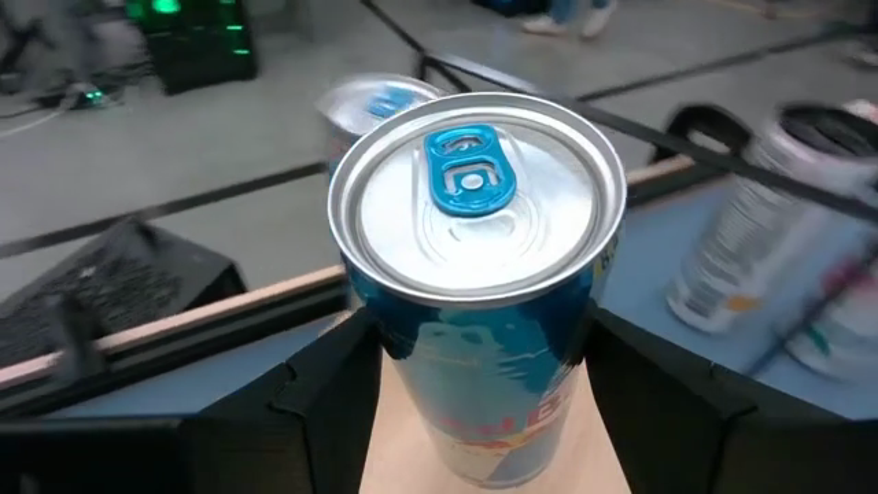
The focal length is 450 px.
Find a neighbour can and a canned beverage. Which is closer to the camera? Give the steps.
Neighbour can: pixel (371, 96), depth ~ 19.3 cm
Canned beverage: pixel (476, 191), depth ~ 8.5 cm
Comparison: 8.5 < 19.3
Answer: canned beverage
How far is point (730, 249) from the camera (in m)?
0.28
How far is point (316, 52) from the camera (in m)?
2.78
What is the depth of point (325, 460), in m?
0.07
